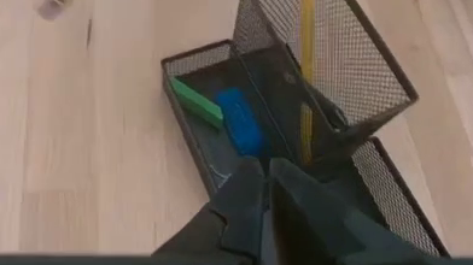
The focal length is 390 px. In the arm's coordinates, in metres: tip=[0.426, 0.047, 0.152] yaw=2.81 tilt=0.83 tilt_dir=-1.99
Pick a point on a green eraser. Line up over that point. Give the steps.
Green eraser: pixel (197, 104)
Going straight down, the gripper lands at: (217, 257)
Offset right in the image ≈ -0.017 m
Offset up in the image ≈ 0.095 m
Image right, in the arm's axes = (cos(yaw), sin(yaw)) = (cos(2.81), sin(2.81)) = (-0.946, 0.326)
Image up, in the arm's axes = (-sin(yaw), cos(yaw)) = (-0.326, -0.946)
Move = offset right × image right + offset up × image up = -0.017 × (-0.946, 0.326) + 0.095 × (-0.326, -0.946) = (-0.015, -0.095) m
Target = tip + move = (0.426, 0.047) + (-0.015, -0.095) = (0.411, -0.048) m
Distance to move = √((-0.015)² + (-0.095)²) = 0.096 m
Lined up before moving (within 0.02 m)? 0.096 ≥ 0.02, so no
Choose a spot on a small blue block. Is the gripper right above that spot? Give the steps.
Small blue block: pixel (243, 127)
Going straight down, the gripper lands at: (217, 257)
Offset right in the image ≈ 0.016 m
Offset up in the image ≈ 0.086 m
Image right, in the arm's axes = (cos(yaw), sin(yaw)) = (cos(2.81), sin(2.81)) = (-0.946, 0.326)
Image up, in the arm's axes = (-sin(yaw), cos(yaw)) = (-0.326, -0.946)
Move = offset right × image right + offset up × image up = 0.016 × (-0.946, 0.326) + 0.086 × (-0.326, -0.946) = (-0.043, -0.076) m
Target = tip + move = (0.426, 0.047) + (-0.043, -0.076) = (0.383, -0.029) m
Distance to move = √((-0.043)² + (-0.076)²) = 0.087 m
Lined up (within 0.02 m)? 0.087 ≥ 0.02, so no
